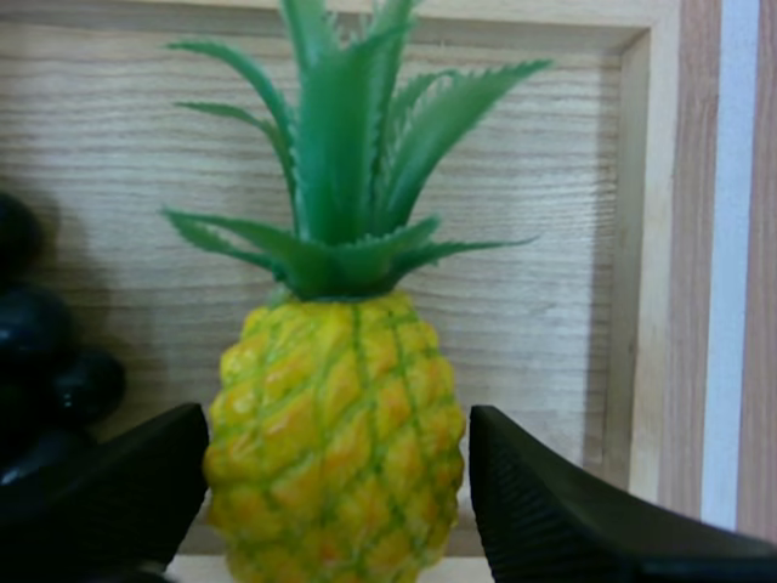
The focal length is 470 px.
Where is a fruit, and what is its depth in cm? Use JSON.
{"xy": [20, 227], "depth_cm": 12.2}
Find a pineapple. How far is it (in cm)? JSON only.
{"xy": [335, 462], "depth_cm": 7.8}
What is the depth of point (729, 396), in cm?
15.4
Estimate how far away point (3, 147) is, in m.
0.135
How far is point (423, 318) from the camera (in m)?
0.142
